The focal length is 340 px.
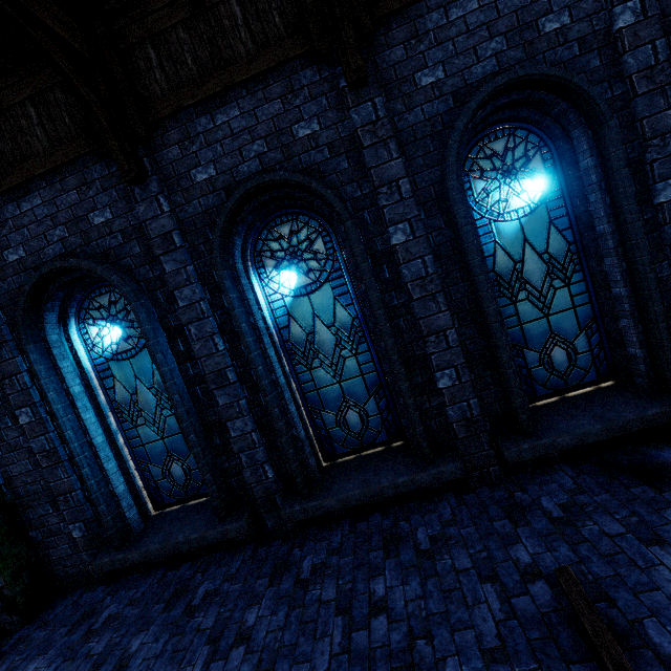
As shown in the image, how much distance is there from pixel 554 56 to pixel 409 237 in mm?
2532

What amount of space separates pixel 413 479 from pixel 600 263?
3.68 metres

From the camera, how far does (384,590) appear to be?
3.52 meters

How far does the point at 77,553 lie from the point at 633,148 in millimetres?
9537

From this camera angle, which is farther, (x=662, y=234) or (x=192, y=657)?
(x=662, y=234)

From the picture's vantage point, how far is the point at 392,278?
4312 mm

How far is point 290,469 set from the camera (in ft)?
14.9

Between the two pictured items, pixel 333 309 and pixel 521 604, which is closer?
pixel 521 604

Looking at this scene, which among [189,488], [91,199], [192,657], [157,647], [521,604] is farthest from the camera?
[189,488]

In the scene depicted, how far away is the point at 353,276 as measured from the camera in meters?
4.30

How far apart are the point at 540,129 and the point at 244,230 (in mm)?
4020

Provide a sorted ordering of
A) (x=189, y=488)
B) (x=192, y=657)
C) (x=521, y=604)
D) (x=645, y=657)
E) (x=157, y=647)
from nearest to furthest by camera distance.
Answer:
1. (x=645, y=657)
2. (x=521, y=604)
3. (x=192, y=657)
4. (x=157, y=647)
5. (x=189, y=488)

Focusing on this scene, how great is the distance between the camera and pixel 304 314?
4.88m

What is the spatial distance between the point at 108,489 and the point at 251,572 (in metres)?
2.52

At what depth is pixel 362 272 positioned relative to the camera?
161 inches

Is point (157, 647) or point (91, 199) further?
point (91, 199)

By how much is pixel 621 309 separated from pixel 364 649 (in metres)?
4.69

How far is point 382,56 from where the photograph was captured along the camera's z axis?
156 inches

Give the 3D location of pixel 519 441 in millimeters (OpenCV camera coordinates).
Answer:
(2284, 1321, 4164)

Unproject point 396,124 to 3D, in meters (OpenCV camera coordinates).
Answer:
(0.74, -2.55, 4.05)

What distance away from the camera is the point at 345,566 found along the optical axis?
13.1 feet

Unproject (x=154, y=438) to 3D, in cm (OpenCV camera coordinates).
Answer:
(-290, 165, 538)

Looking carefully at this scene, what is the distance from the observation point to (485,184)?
174 inches
